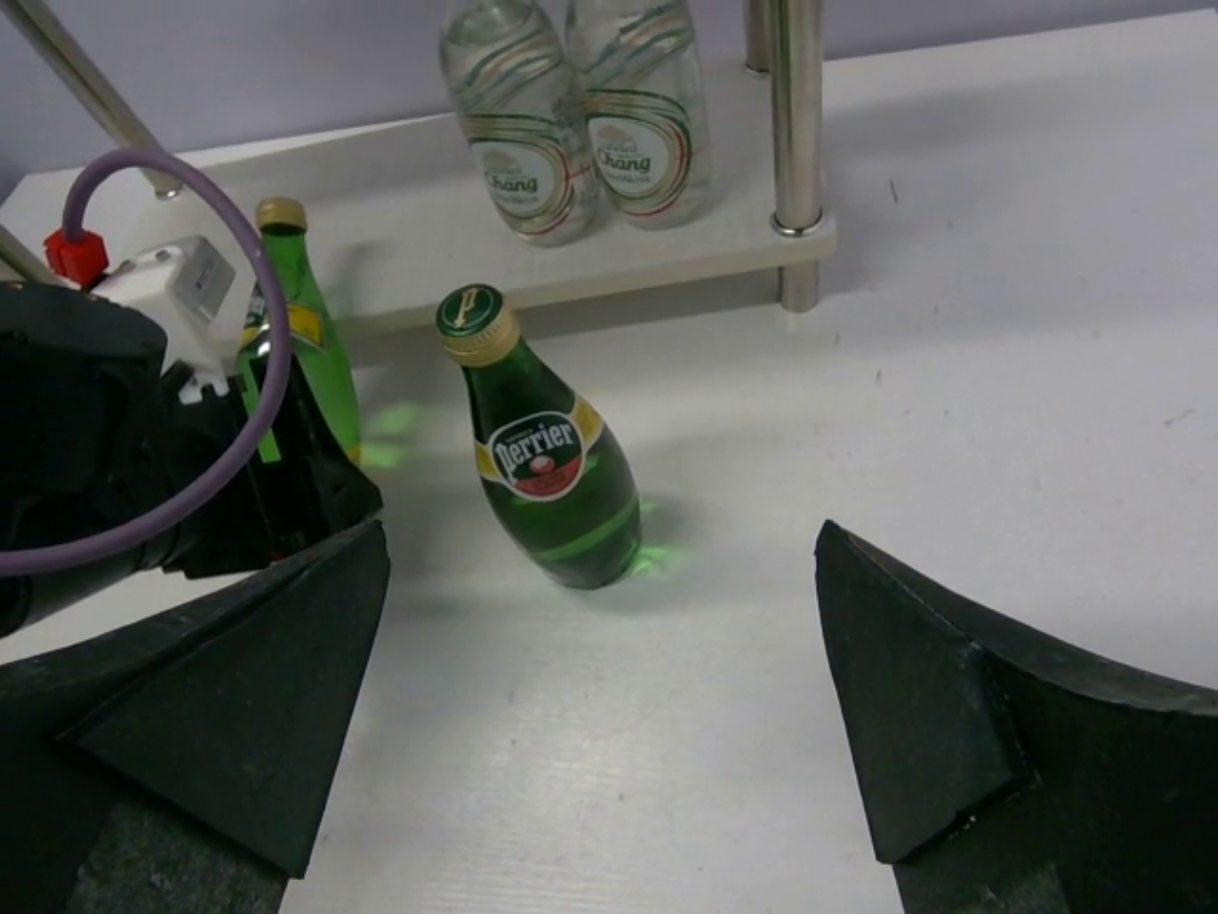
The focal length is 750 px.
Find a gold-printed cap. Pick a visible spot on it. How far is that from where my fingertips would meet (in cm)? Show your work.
Where the fingertips would meet: pixel (597, 546), depth ≈ 14.9 cm
Gold-printed cap: pixel (476, 322), depth ≈ 25.8 cm
Forward = object depth - fingertip depth = 25.8 - 14.9 = 10.9 cm
Right of the fingertips ≈ -4.6 cm
Down from the fingertips ≈ -6.3 cm
Total distance = √(forward² + right² + down²) = √(10.9² + (-4.6)² + (-6.3)²) = 13.4 cm
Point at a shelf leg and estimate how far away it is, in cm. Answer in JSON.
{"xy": [86, 84], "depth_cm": 50.0}
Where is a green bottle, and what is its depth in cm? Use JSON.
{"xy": [318, 351], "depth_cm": 39.0}
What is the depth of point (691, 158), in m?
0.406
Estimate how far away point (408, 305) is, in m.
0.451
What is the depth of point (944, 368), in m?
0.427
